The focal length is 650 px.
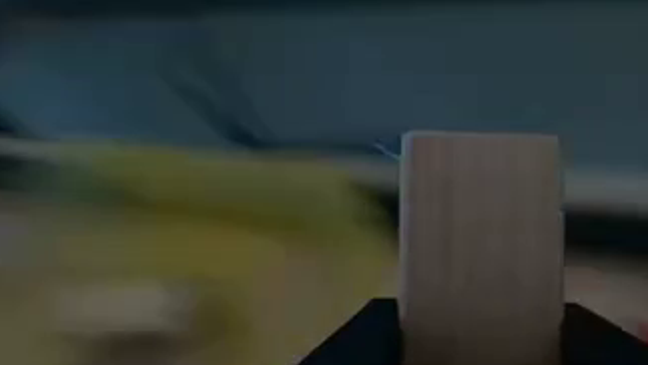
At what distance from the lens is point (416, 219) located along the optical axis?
0.10 m

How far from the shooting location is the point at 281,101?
1.66 metres

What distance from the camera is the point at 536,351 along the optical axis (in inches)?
3.58

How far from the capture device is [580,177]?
27.7cm

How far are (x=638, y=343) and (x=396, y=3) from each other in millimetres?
1659

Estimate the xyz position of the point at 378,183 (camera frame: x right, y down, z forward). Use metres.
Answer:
(0.026, 0.001, 0.300)

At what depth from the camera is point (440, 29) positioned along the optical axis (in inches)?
61.36

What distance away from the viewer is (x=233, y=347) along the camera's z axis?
31.7 centimetres

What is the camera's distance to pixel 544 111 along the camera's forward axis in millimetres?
1318

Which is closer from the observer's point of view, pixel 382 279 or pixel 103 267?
pixel 382 279

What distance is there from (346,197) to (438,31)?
53.22 inches

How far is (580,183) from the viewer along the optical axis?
0.27m

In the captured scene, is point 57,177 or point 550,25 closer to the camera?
point 57,177

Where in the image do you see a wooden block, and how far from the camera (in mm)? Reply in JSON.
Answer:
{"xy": [478, 331], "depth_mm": 92}

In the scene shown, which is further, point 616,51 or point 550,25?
point 550,25

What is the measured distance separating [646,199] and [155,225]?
0.848 feet

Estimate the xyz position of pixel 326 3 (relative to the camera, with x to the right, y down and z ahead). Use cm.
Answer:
(1.1, -47.4, 176.4)

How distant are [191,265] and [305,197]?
0.09m
